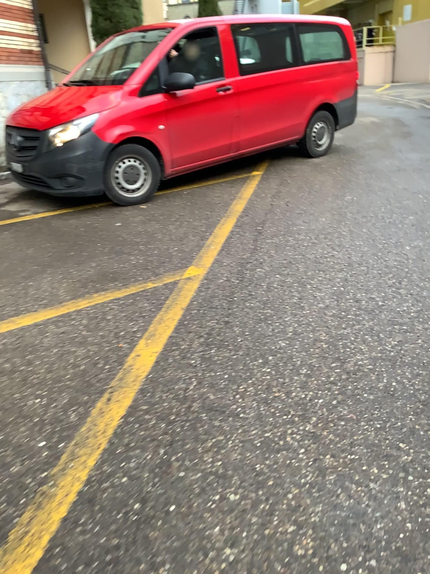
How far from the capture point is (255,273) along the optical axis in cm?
328

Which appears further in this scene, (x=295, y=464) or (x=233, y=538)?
(x=295, y=464)

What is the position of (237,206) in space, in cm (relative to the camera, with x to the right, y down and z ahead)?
(24, -77, 489)

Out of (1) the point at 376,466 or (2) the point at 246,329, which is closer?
(1) the point at 376,466

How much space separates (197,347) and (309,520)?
3.65ft

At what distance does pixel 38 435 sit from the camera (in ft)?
6.28

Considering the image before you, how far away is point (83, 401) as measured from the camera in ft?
6.84

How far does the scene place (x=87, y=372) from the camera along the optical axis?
2293mm

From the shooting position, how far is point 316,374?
2191 mm

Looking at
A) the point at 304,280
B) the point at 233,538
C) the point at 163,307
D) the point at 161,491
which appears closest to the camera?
the point at 233,538

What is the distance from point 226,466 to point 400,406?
772mm

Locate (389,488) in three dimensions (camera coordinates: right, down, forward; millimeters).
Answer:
(590, 698, 1589)

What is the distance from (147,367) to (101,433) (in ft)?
1.54

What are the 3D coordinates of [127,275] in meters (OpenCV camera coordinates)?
(-0.61, -0.03, 3.36)

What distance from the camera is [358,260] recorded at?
3.42m

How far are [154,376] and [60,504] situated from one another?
0.75m

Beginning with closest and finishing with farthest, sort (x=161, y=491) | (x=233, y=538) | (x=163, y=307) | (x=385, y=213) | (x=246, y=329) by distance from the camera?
(x=233, y=538) → (x=161, y=491) → (x=246, y=329) → (x=163, y=307) → (x=385, y=213)

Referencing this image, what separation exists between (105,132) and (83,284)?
2.27 metres

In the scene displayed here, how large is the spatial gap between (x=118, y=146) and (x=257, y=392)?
360cm

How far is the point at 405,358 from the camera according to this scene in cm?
225

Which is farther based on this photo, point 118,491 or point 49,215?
point 49,215

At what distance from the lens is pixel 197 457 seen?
1756 mm

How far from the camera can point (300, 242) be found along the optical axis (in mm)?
3820
